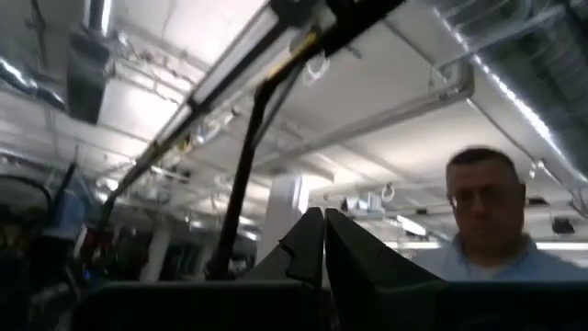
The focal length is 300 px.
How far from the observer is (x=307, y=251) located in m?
0.07

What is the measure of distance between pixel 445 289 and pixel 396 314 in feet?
0.05

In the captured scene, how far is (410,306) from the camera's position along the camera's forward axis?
0.04m

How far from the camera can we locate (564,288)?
1.37 inches

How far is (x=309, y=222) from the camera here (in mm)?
90

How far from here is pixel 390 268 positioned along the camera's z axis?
0.206 ft

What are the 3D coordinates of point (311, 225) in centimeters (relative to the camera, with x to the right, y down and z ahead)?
(0.5, 1.7, 8.8)

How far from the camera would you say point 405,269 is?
62mm

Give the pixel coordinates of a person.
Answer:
[487, 221]

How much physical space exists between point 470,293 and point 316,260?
36 mm

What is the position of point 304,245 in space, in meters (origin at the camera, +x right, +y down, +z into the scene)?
(0.002, 0.019, 0.074)

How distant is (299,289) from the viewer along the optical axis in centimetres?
3.5

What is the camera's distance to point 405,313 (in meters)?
0.04
